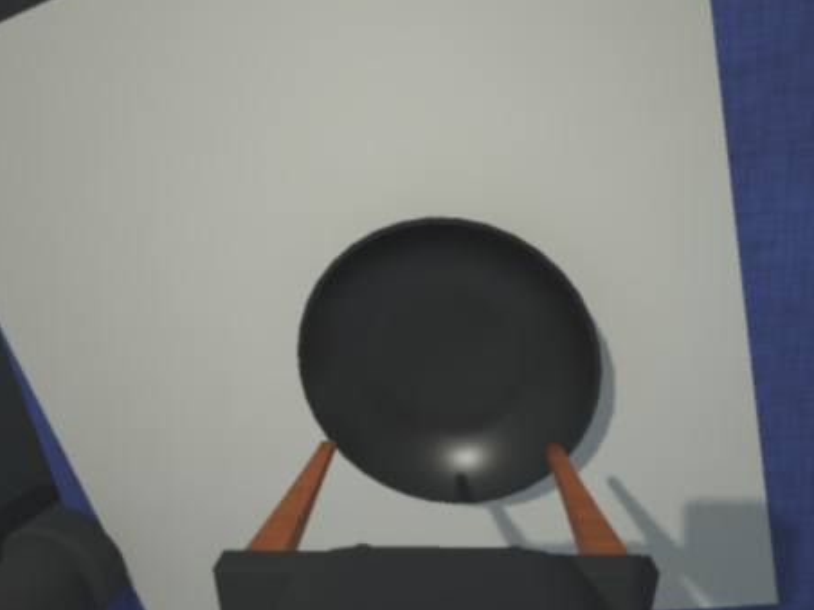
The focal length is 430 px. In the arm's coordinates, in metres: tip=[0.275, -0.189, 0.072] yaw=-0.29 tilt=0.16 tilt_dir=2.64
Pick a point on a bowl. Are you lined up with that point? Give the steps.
Bowl: pixel (449, 360)
Where the gripper would land: (470, 352)
Gap right in the picture ≈ -0.013 m
Gap up in the picture ≈ -0.007 m
Picture right, in the arm's axes = (cos(yaw), sin(yaw)) = (cos(-0.29), sin(-0.29)) = (0.958, -0.286)
Picture up, in the arm's axes = (-sin(yaw), cos(yaw)) = (0.286, 0.958)
Move = gap right · picture right + gap up · picture up = -0.013 · (0.958, -0.286) + (-0.007) · (0.286, 0.958) = (-0.014, -0.003) m
New position = tip + move = (0.275, -0.189) + (-0.014, -0.003) = (0.261, -0.192) m
Distance to move = √((-0.014)² + (-0.003)²) = 0.014 m
Lined up (within 0.02 m)? 0.014 < 0.02, so yes
